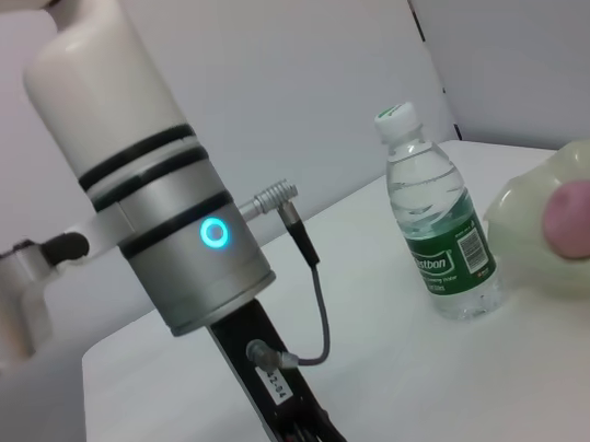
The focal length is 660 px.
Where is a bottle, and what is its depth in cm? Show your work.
Location: (431, 201)
Edges: (394, 108), (475, 315)
Span in the image = sqrt((475 - 394)^2 + (315 - 108)^2) = 222 px
Real span ≈ 18.0 cm
Distance = focal length * real span / span in the image = 660 * 18.0 / 222 = 53.5 cm
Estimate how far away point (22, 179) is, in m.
0.818
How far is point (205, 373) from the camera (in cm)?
66.5
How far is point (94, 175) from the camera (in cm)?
31.3
